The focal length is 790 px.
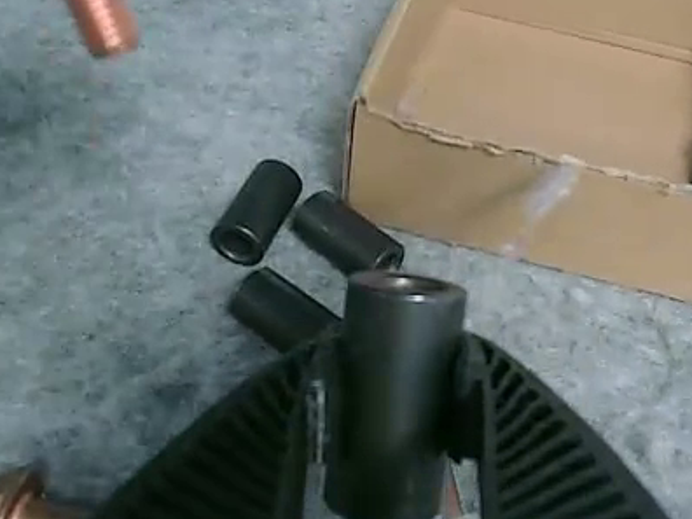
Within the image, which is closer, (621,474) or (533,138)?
(621,474)

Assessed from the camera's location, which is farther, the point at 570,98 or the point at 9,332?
the point at 570,98

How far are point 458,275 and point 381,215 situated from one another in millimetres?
34

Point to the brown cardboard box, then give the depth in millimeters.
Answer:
(558, 208), 241 millimeters

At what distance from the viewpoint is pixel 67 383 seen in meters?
0.23

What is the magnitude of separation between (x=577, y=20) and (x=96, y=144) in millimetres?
217

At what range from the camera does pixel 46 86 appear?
310mm

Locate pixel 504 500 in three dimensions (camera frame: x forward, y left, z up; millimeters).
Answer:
(91, -18, -28)

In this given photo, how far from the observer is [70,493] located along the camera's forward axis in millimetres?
208

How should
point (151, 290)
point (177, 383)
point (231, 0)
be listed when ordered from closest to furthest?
point (177, 383) → point (151, 290) → point (231, 0)

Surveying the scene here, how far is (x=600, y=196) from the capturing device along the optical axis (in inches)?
9.17

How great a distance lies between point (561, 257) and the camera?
0.26 metres

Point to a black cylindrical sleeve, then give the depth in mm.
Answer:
[388, 435], 119 mm

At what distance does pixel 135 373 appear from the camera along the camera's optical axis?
23.1 centimetres

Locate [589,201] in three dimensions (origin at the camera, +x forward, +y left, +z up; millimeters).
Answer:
(235, -75, 18)

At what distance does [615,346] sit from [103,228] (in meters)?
0.17

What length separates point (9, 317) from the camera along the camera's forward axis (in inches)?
9.47

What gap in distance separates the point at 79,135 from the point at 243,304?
0.10m

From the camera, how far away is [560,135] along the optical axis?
311 mm
